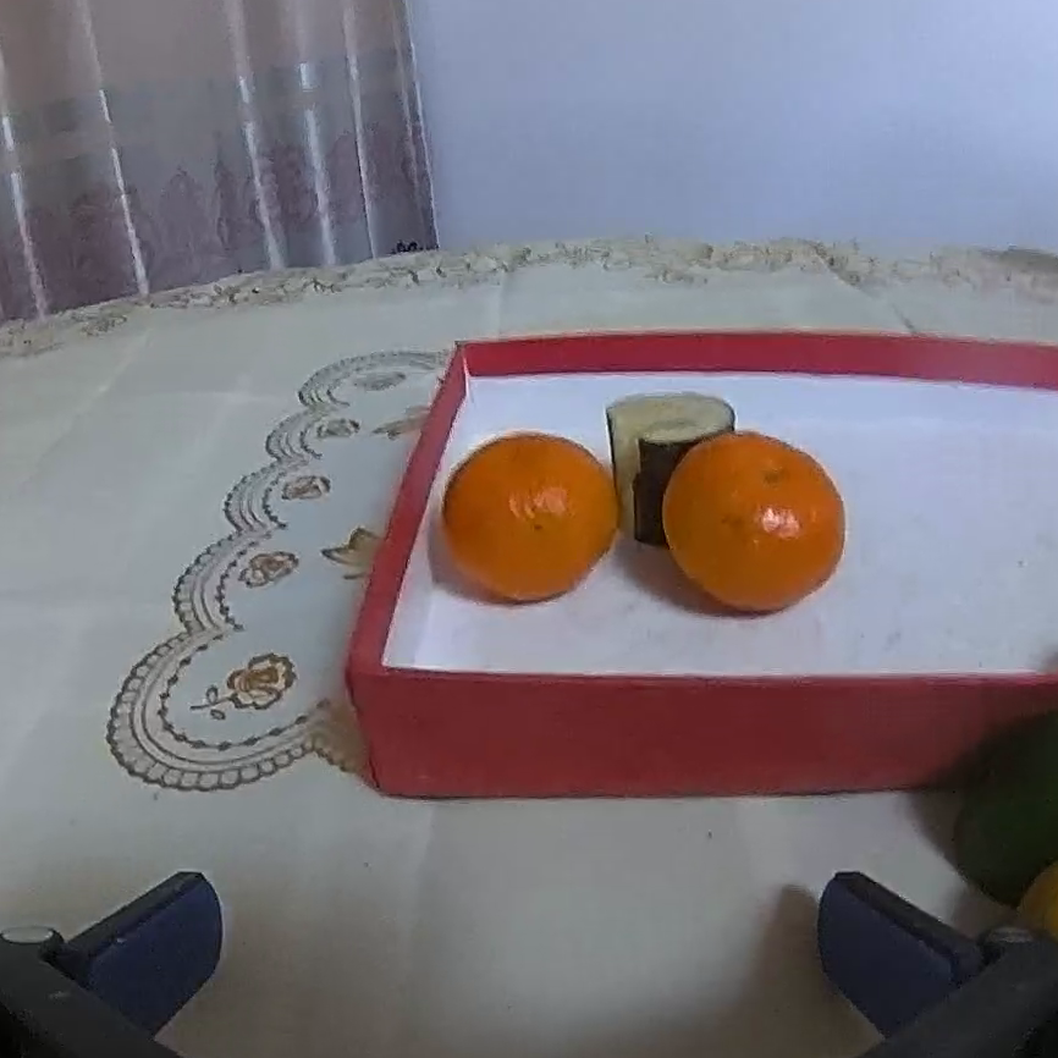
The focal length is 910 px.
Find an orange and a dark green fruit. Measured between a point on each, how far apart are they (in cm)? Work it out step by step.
Orange: at (754, 522), depth: about 20.7 cm
Dark green fruit: at (1046, 798), depth: about 14.2 cm
Difference in the image plane: about 6.9 cm
Depth difference = 20.7 - 14.2 = 6.5 cm
Straight-line distance = sqrt(difference in the image plane^2 + depth difference^2) = sqrt(6.9^2 + 6.5^2) = 9.5 cm
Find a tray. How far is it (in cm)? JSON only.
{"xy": [1032, 494], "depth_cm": 27.1}
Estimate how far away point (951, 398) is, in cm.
30.6
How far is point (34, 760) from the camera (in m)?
0.202
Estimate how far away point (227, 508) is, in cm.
30.0
